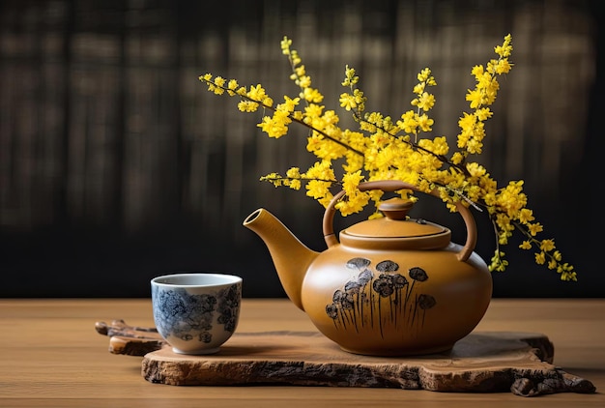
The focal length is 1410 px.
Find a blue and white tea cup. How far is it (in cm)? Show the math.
Location: (196, 309)
Opposite edges: (154, 313), (240, 306)
Apparent size = √((240 - 154)² + (313 - 306)²) = 86 px
Real size ≈ 6.8 cm
Depth = focal length × real size / apparent size = 1410 × 6.8 / 86 = 111.5 cm
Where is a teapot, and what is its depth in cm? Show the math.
Location: (383, 278)
Opposite edges: (244, 224), (489, 300)
Apparent size = √((489 - 244)² + (300 - 224)²) = 257 px
Real size ≈ 20.0 cm
Depth = focal length × real size / apparent size = 1410 × 20.0 / 257 = 109.7 cm
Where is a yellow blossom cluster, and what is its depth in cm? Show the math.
Location: (399, 151)
Opposite edges: (199, 78), (573, 270)
Apparent size = √((573 - 199)² + (270 - 78)²) = 420 px
Real size ≈ 33.8 cm
Depth = focal length × real size / apparent size = 1410 × 33.8 / 420 = 113.5 cm
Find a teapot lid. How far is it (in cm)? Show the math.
Location: (396, 230)
Opposite edges: (341, 231), (450, 231)
Apparent size = 450 - 341 = 109 px
Real size ≈ 8.6 cm
Depth = focal length × real size / apparent size = 1410 × 8.6 / 109 = 111.2 cm
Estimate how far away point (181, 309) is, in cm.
110.2
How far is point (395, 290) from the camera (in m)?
1.079
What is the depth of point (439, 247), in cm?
111.0
